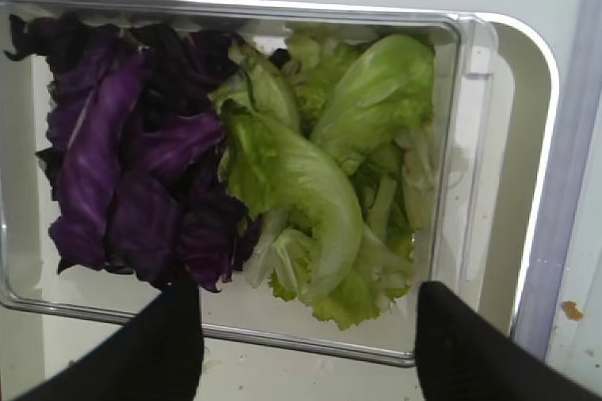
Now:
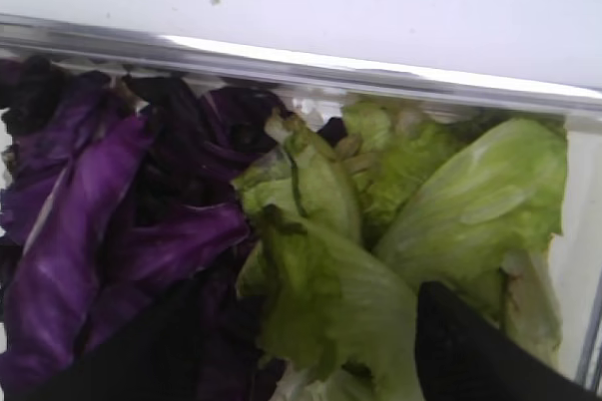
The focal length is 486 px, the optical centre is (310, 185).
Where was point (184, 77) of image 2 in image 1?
[172, 25]
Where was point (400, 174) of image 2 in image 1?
[324, 81]
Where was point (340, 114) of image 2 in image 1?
[285, 45]
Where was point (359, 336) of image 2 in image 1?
[296, 190]
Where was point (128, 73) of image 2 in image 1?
[132, 26]
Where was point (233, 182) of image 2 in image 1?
[209, 95]
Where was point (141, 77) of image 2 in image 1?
[141, 27]
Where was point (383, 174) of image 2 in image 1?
[313, 82]
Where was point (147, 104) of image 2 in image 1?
[147, 47]
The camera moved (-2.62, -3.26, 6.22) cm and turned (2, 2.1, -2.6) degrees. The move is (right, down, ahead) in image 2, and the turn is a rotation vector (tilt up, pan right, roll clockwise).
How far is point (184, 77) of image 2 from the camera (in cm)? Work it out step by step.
In image 1: (172, 25)
Lens distortion: small
With the camera's turn undone = (172, 25) rotated by (-2, -2.1, 2.6) degrees = (161, 36)
Disparity in y = 36 - 77 = -41 px
Pixels from centre = 36 - 185 = -149 px
Depth = (focal length * move down - pixels from centre * move ahead) / disparity = (486 * (-3.26) - (-149) * 6.22) / (-41) = (-1584.36 - (-926.78)) / (-41) = -657.58 / (-41) = 16.0 cm
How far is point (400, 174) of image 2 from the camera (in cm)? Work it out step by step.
In image 1: (324, 81)
Lens distortion: small
With the camera's turn undone = (324, 81) rotated by (-2, -2.1, 2.6) degrees = (310, 99)
Disparity in x = 310 - 400 = -90 px
Pixels from centre = 310 - 310 = 0 px
Depth = (focal length * move right - pixels from centre * move ahead) / disparity = (486 * (-2.62) - 0 * 6.22) / (-90) = (-1273.32 - 0) / (-90) = -1273.32 / (-90) = 14.1 cm
